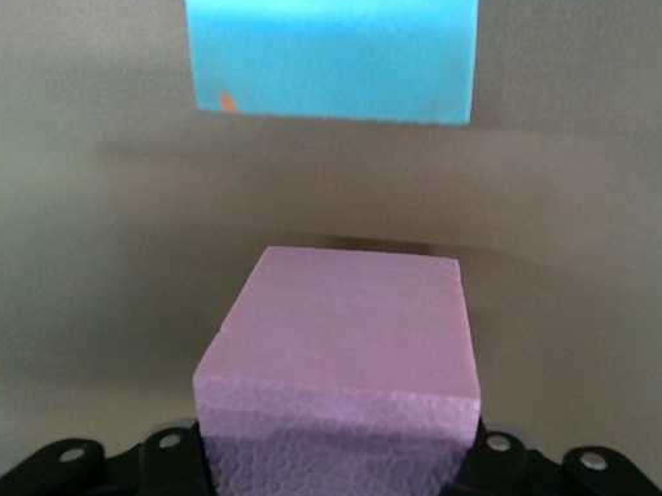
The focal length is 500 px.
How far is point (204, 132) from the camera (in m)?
0.174
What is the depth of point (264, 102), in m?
0.109
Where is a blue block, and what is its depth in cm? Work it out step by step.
Position in the image: (340, 8)
Edge pixels: (187, 13), (477, 13)
Span in pixels = 477 - 187 = 290 px
True span ≈ 5.8 cm
Distance = focal length × true span / span in pixels = 500 × 5.8 / 290 = 10.0 cm
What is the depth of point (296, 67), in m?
0.104
